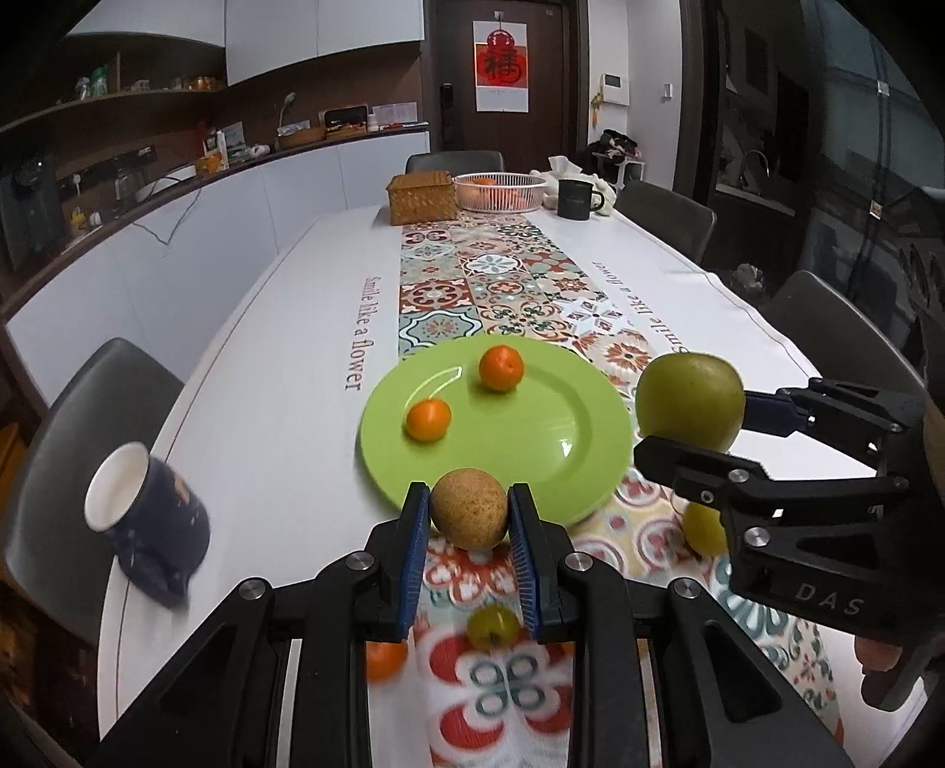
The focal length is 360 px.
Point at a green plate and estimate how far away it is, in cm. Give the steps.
Position in the image: (559, 433)
Opposite edges: (364, 412), (630, 439)
Apparent size = √((630 - 364)² + (439 - 412)²) = 267 px
Actual size ≈ 21.6 cm
Depth = focal length × actual size / apparent size = 360 × 21.6 / 267 = 29.1 cm
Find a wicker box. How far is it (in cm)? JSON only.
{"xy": [424, 195], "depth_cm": 72.8}
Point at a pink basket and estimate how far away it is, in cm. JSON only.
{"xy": [507, 193], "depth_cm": 78.1}
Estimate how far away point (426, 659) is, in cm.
17.2
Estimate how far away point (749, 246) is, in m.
1.64
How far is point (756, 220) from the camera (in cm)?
152.5
